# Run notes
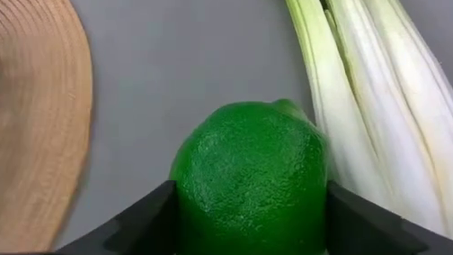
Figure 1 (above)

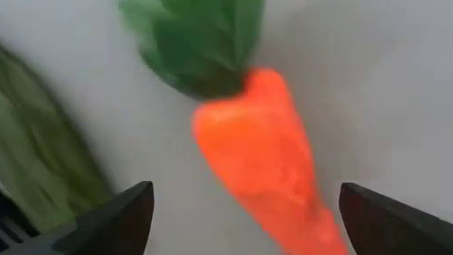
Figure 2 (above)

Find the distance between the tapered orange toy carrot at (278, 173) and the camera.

It's roughly 0.113m from the lens.

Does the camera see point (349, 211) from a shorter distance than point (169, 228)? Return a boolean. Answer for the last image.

true

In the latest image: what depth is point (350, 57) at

Somewhere near 0.117m.

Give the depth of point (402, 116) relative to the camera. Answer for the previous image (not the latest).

Close to 0.118m.

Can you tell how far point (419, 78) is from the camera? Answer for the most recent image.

Close to 0.117m.

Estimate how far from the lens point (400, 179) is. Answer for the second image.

Point (400, 179) sits about 0.138m away.

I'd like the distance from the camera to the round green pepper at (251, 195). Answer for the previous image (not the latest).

0.089m.

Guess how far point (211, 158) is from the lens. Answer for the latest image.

0.107m.

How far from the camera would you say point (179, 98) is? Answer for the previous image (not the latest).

Depth: 0.177m.

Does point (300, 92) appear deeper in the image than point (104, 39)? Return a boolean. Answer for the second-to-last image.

false

